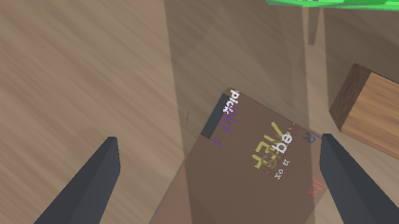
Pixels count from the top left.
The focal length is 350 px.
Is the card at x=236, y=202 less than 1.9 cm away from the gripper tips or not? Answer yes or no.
no
